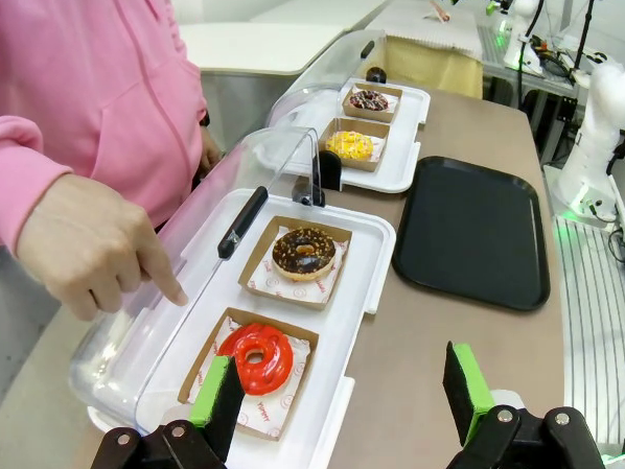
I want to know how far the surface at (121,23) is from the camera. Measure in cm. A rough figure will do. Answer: About 43 centimetres.
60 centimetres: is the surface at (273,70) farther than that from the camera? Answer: Yes.
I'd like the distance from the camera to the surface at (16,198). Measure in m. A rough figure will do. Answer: About 0.22 metres.
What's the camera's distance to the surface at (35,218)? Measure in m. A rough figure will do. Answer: About 0.23 metres.
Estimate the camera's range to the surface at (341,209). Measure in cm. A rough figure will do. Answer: About 63 centimetres.
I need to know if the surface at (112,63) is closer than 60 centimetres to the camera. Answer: Yes.
